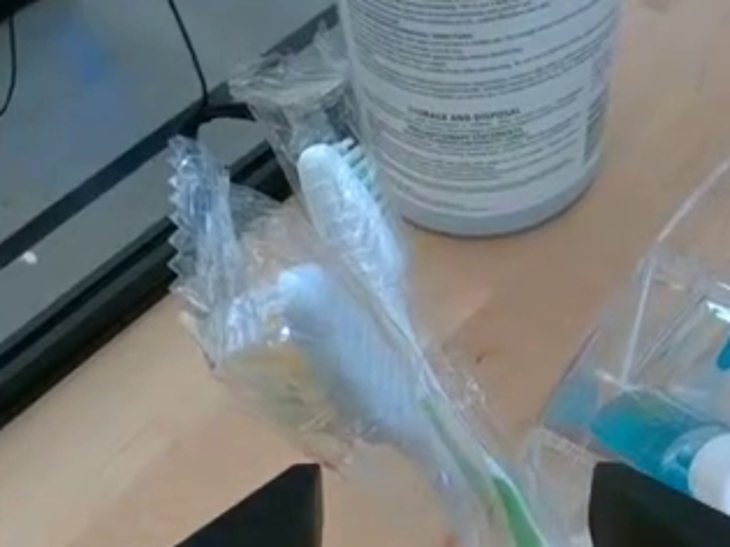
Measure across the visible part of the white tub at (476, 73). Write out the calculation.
Actual size: about 9.6 cm
Opposite edges: (353, 84), (606, 84)
Apparent size = 606 - 353 = 253 px
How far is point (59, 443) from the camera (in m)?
0.301
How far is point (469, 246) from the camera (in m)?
0.326
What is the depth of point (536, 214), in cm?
31.6
